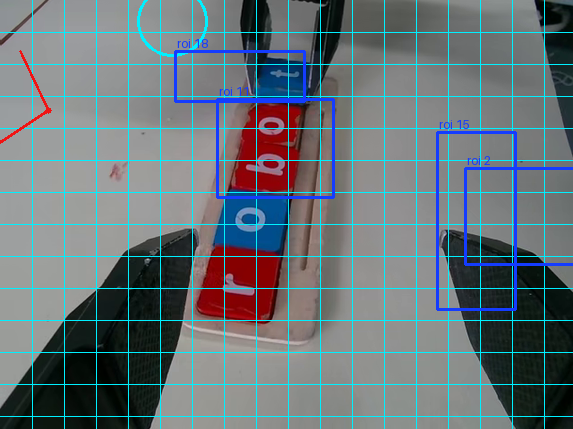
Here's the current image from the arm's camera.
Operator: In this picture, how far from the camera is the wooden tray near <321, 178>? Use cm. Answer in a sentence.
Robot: Its depth is about 18.4 cm.
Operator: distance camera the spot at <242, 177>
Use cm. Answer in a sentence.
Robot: It's about 17.5 cm away.
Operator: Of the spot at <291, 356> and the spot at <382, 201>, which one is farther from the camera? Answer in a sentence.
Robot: I'd go with the spot at <382, 201>.
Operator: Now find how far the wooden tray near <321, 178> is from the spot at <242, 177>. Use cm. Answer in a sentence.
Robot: It's about 4.1 cm.
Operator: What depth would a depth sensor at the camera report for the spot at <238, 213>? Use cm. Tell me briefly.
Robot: Somewhere near 16.5 cm.
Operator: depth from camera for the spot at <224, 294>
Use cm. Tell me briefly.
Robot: Roughly 14.5 cm from the viewpoint.
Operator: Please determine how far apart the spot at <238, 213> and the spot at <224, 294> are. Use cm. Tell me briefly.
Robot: Somewhere around 3.9 cm.
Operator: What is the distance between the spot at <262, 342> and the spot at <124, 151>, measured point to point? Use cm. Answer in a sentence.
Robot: The distance is about 13.1 cm.
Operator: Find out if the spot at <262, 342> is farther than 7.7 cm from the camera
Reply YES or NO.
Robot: YES
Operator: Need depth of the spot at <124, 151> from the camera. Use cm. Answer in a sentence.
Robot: It's 19.7 cm away.
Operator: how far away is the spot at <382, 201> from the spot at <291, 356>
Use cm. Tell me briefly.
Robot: approx 8.7 cm
